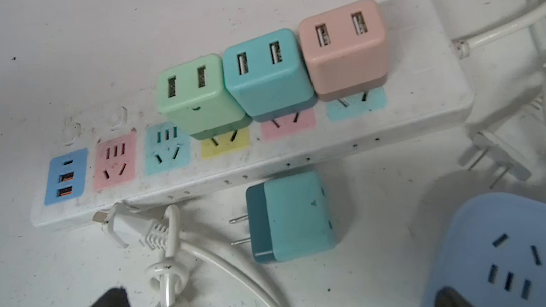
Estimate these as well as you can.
Would the white power strip mostly fit inside a crop of the image's right half? no
A tool is carried from the white power strip straight over to the teal plug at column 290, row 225. Does it head left or right in the picture? right
